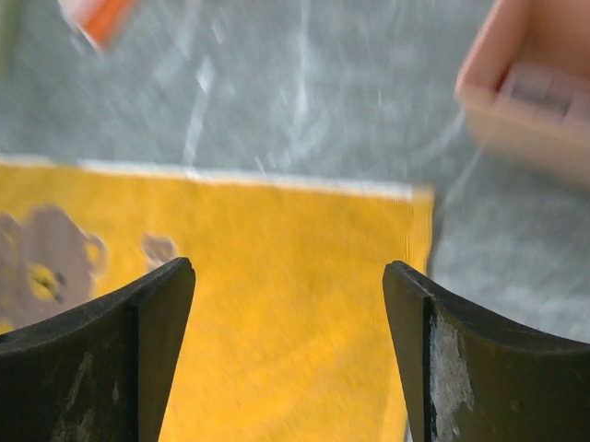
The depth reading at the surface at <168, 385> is 12.4 cm.
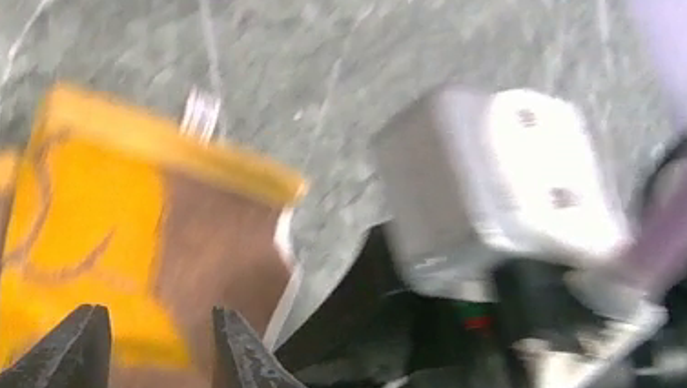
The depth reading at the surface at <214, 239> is 32.7 cm.
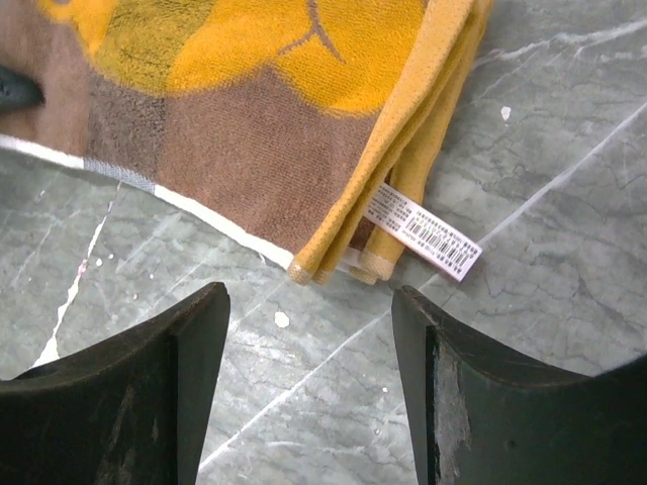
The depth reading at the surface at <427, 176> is 17.4 cm.
